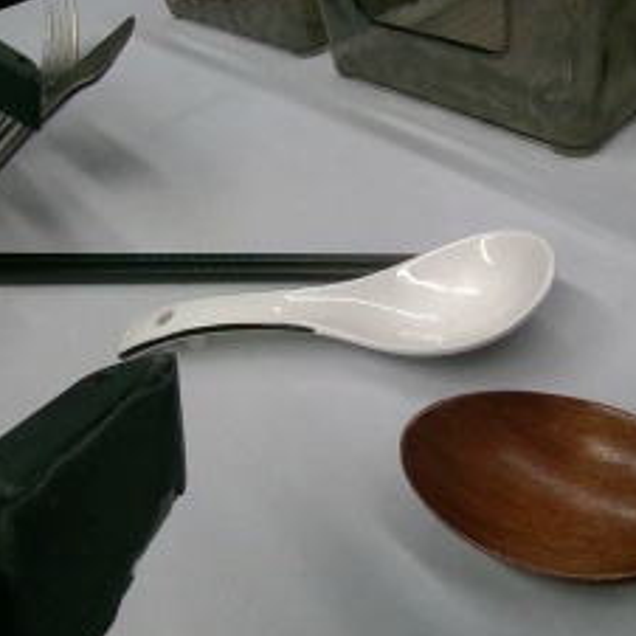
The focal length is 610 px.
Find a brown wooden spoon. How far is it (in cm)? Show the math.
Position in the image: (572, 491)
Edge pixels: (576, 579), (610, 408)
Apparent size = sqrt((610 - 576)^2 + (579 - 408)^2) = 174 px
True size ≈ 3.7 cm
Distance from the camera = focal length * true size / apparent size = 610 * 3.7 / 174 = 13.0 cm
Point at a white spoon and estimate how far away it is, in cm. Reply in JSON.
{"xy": [434, 308], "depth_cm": 16.9}
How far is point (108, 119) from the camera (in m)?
0.312
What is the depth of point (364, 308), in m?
0.173
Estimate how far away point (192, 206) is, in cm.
24.3
